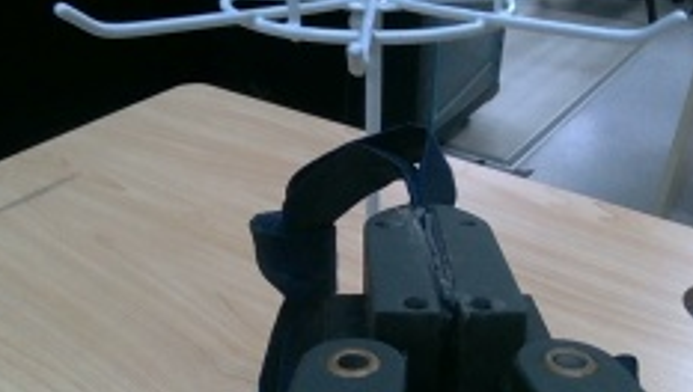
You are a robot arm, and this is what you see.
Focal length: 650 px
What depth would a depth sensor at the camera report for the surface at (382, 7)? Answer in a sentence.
The surface at (382, 7) lies at roughly 220 mm from the camera.
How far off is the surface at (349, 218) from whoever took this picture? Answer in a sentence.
The surface at (349, 218) appears at a camera distance of 474 mm.
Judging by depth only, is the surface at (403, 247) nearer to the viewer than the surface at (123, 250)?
yes
